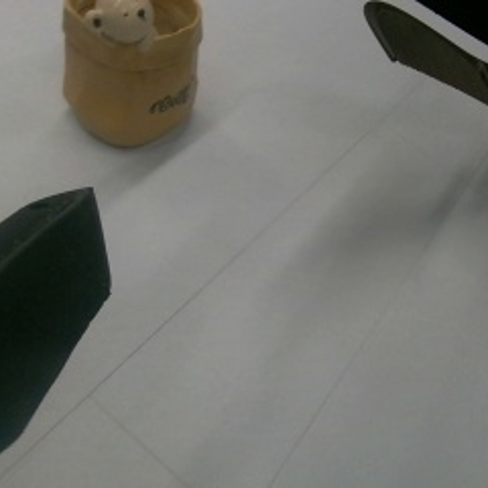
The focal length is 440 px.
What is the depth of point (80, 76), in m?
0.26
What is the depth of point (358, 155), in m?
0.35
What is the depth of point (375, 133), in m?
0.37
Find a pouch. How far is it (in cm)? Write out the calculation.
Location: (131, 76)
Edge pixels: (64, 73), (196, 73)
Apparent span = 196 - 64 = 132 px
Physical span ~ 7.8 cm
Depth = focal length * physical span / apparent span = 440 * 7.8 / 132 = 26.0 cm
